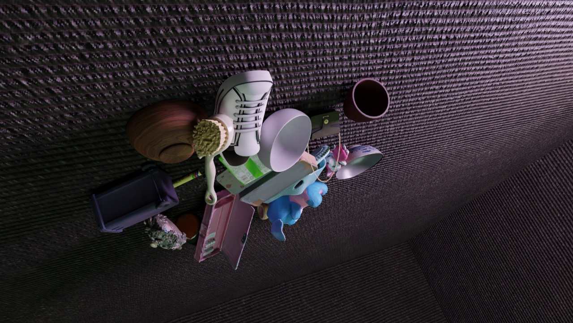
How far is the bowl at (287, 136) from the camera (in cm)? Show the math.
Edges: (284, 108), (284, 170)
Physical span ≈ 12.9 cm
Apparent span = 170 - 108 = 62 px
Focal length ≈ 410 px
Depth = focal length × physical span / apparent span = 410 × 12.9 / 62 = 85.3 cm
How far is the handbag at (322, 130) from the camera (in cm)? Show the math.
Edges: (324, 111), (327, 182)
Physical span ≈ 16.2 cm
Apparent span = √((327 - 324)² + (182 - 111)²) = 71 px
Depth = focal length × physical span / apparent span = 410 × 16.2 / 71 = 93.5 cm
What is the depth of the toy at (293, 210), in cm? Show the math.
Edges: (323, 182), (272, 234)
Physical span ≈ 21.2 cm
Apparent span = √((323 - 272)² + (234 - 182)²) = 73 px
Depth = focal length × physical span / apparent span = 410 × 21.2 / 73 = 119.1 cm
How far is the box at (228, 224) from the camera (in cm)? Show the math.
Edges: (222, 190), (203, 260)
Physical span ≈ 19.9 cm
Apparent span = √((222 - 203)² + (260 - 190)²) = 73 px
Depth = focal length × physical span / apparent span = 410 × 19.9 / 73 = 111.8 cm
